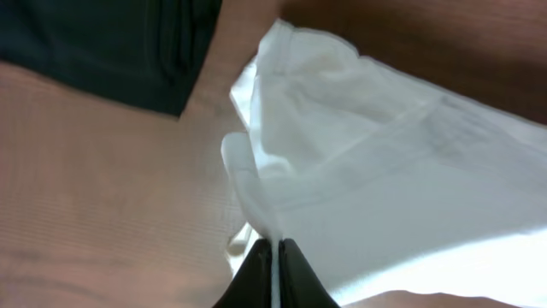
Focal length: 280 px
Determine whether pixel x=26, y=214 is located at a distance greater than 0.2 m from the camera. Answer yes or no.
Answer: yes
